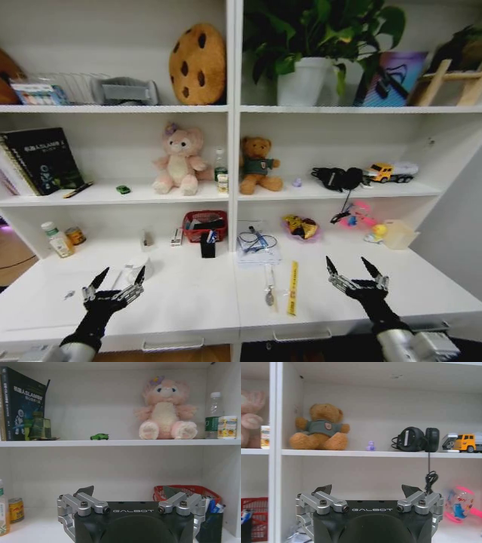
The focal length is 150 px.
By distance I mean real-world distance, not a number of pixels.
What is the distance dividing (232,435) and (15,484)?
979 millimetres

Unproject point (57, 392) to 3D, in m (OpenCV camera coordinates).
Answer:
(-0.300, -0.295, 0.695)

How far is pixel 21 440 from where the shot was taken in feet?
1.90

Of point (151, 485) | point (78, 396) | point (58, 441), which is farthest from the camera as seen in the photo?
point (151, 485)

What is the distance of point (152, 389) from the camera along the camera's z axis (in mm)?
616

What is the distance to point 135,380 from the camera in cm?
68.6

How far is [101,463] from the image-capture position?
732 millimetres

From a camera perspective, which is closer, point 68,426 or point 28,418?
point 28,418

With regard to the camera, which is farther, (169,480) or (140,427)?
(169,480)

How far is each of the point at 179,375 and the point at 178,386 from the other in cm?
12.5

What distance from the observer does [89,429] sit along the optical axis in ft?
2.34

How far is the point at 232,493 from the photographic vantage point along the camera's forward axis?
53.1 cm

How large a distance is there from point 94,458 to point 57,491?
10.24 inches

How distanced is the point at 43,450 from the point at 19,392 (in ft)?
0.90

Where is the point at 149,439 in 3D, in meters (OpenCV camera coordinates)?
(0.092, -0.048, 0.483)

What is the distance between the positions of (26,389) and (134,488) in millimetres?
638

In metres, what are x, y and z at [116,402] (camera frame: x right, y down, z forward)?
(-0.023, -0.248, 0.698)

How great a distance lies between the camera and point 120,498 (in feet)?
2.46

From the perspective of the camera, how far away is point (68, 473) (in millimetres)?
740

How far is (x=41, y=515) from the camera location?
0.68 m

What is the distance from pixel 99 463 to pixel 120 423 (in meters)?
0.22

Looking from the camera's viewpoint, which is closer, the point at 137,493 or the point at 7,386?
the point at 7,386

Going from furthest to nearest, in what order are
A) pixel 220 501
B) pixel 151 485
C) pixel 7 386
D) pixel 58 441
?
pixel 151 485, pixel 220 501, pixel 7 386, pixel 58 441
